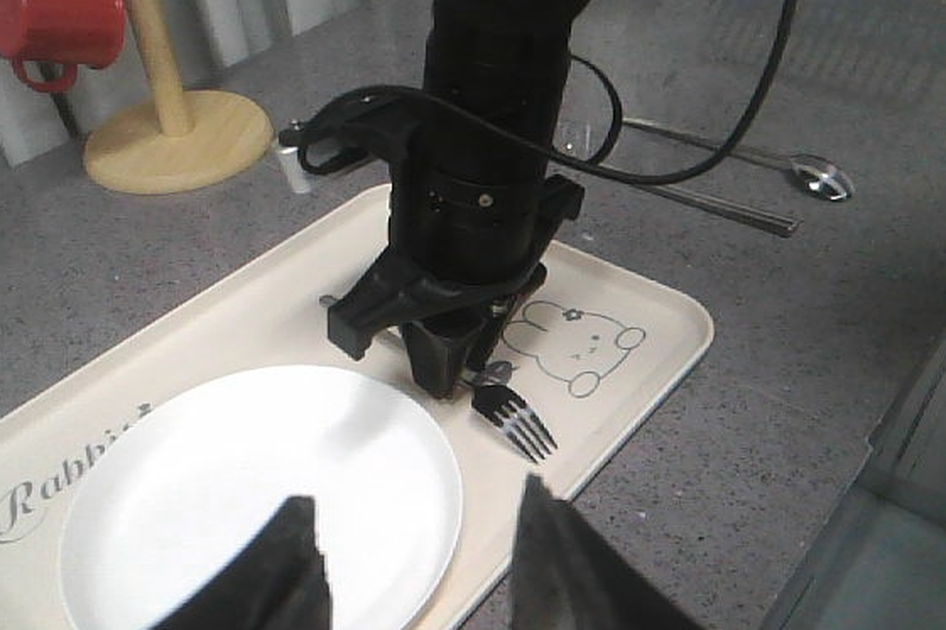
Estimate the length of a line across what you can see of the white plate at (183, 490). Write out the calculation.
Actual size ≈ 18.1 cm
Edges: (73, 500), (459, 531)
Apparent size = √((459 − 73)² + (531 − 500)²) = 387 px
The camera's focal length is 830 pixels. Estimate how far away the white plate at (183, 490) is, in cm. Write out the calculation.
Depth = focal length × actual size / apparent size = 830 × 18.1 / 387 = 38.8 cm
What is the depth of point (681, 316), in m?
0.48
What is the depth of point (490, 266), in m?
0.37
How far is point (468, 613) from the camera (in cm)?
35.4
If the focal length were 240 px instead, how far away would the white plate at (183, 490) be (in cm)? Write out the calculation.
Depth = focal length × actual size / apparent size = 240 × 18.1 / 387 = 11.2 cm
